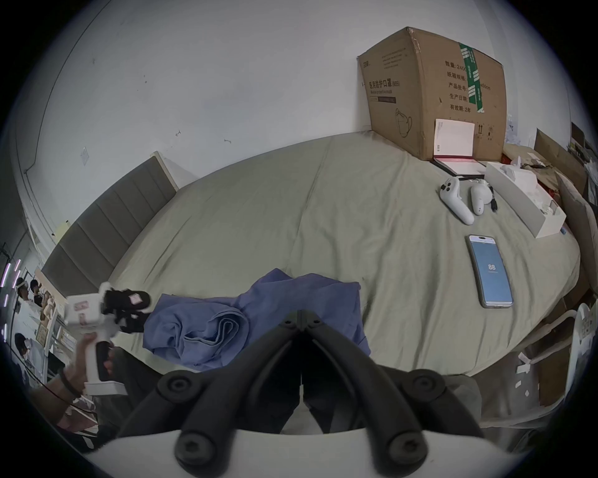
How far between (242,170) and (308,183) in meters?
0.522

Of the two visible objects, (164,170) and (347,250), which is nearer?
(347,250)

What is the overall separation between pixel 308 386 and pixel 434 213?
38.8cm

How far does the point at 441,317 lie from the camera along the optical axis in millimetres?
170

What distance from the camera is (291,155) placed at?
802 mm

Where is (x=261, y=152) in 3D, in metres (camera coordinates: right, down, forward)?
(-0.248, -0.571, 1.056)

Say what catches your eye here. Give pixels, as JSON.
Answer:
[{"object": "white box", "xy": [524, 200]}, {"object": "shirt", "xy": [206, 324]}, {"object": "phone", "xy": [490, 271]}, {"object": "cardboard box", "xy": [434, 98]}]

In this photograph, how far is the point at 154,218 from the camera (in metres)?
0.846

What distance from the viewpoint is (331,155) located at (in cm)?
67.2

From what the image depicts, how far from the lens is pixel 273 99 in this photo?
82.6 cm

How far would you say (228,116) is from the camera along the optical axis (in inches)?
34.64

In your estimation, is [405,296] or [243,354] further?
[405,296]

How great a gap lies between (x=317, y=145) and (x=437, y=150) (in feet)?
1.922

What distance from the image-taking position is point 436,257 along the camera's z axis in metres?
0.235

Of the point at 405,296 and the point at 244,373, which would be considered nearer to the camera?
the point at 244,373

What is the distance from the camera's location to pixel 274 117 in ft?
2.971

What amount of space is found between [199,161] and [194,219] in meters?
0.753

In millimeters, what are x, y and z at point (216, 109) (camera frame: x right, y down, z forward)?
(-516, -815, 834)
